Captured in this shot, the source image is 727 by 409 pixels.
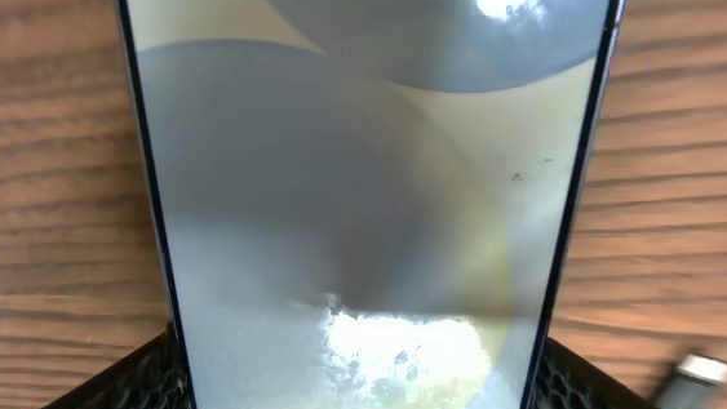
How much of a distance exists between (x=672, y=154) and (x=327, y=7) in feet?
0.28

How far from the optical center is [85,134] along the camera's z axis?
9.5 cm

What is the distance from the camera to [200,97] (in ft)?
0.22

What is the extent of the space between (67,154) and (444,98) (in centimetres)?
8.8

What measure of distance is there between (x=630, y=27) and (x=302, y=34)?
0.07m

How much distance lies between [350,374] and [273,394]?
0.68 inches

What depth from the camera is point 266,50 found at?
63 mm

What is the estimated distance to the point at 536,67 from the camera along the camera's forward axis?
6.2cm

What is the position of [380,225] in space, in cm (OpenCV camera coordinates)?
(0.3, 0.4, 7.2)

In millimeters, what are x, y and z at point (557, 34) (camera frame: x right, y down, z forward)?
(28, -25, 60)

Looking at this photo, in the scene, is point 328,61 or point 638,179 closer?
point 328,61

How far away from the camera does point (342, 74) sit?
0.210 feet

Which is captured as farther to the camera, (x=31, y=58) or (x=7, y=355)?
(x=7, y=355)

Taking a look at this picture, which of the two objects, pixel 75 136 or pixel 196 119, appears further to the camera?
pixel 75 136

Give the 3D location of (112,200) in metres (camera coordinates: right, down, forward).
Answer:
(-0.061, -0.001, 0.102)

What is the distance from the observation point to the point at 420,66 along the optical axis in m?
0.06

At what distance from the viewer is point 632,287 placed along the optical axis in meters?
0.11

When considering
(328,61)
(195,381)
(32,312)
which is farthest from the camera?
(32,312)

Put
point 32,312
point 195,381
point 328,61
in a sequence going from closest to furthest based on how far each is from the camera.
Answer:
point 328,61 < point 195,381 < point 32,312

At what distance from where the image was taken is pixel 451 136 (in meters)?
0.07

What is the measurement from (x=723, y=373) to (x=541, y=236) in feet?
0.33

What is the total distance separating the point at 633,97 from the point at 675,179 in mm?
24

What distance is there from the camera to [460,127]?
0.07m
